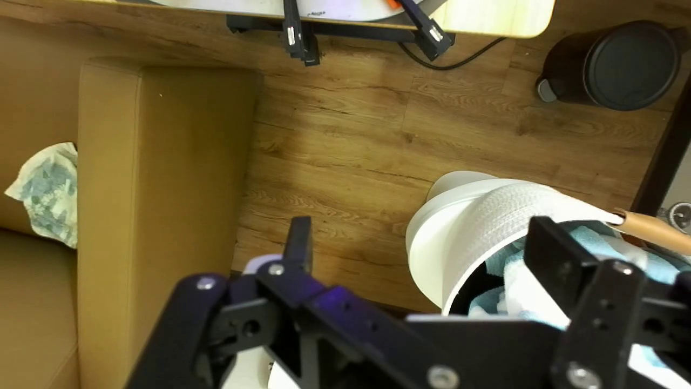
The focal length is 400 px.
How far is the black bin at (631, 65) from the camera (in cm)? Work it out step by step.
Actual size ≈ 18.6 cm
Edges: (607, 108), (617, 25)
Size in the image = √((617 - 607)² + (108 - 25)²) = 84 px
Distance from the camera = focal length · actual size / size in the image = 400 · 18.6 / 84 = 88.6 cm
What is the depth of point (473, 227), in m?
0.689
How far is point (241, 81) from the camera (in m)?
1.093
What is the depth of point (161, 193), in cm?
77.5
